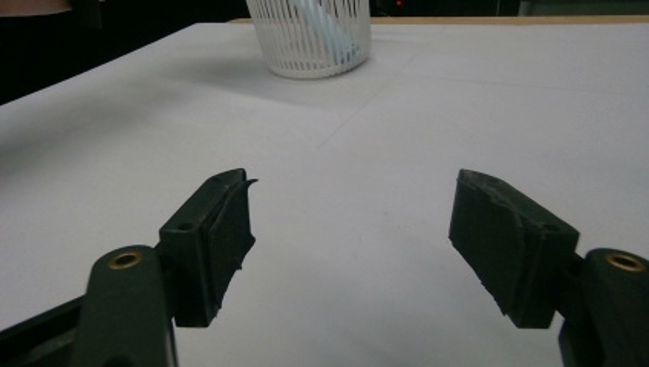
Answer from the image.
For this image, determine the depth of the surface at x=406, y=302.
148 mm.
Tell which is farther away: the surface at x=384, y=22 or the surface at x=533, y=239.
The surface at x=384, y=22.
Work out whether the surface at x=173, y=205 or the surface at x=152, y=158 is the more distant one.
The surface at x=152, y=158.
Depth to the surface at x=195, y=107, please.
351 mm.
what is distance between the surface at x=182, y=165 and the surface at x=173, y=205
48 mm.
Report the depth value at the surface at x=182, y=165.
266 mm.
